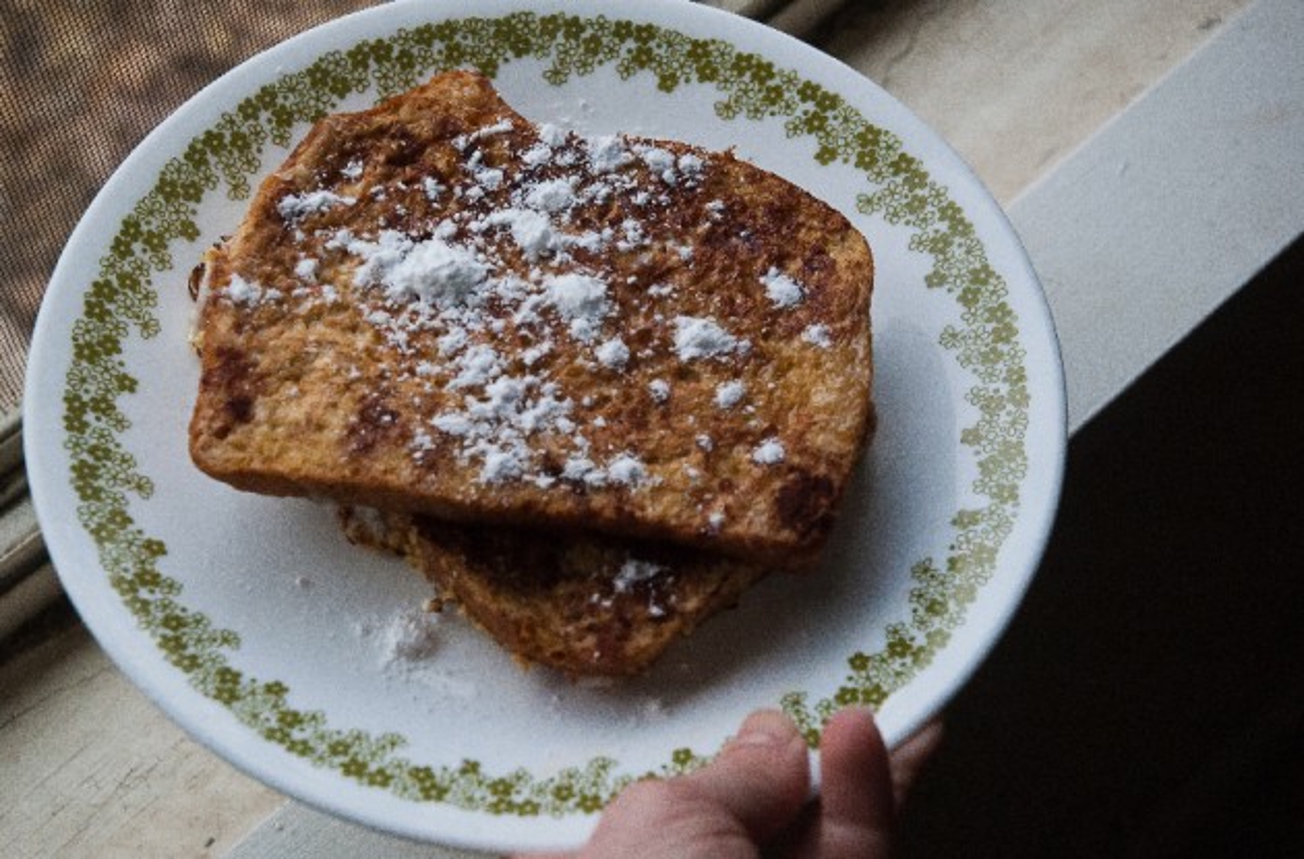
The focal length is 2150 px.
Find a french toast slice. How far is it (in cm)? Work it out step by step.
Position in the image: (539, 334)
Opposite edges: (210, 290), (868, 377)
Span in pixels = √((868 - 210)² + (377 - 290)²) = 664 px
True span ≈ 13.3 cm
Depth = focal length × true span / span in pixels = 2150 × 13.3 / 664 = 43.1 cm
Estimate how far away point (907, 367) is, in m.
0.45
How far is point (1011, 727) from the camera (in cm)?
57.0
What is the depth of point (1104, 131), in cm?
52.7
